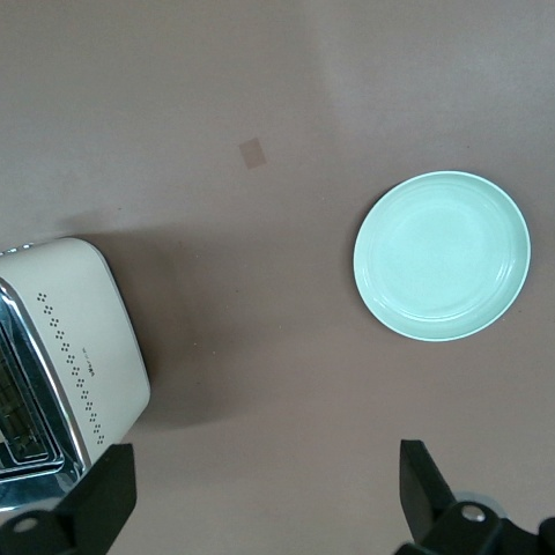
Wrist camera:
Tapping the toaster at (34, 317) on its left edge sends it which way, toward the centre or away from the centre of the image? Toward the centre
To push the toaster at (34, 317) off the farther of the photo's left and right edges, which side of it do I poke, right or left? Left
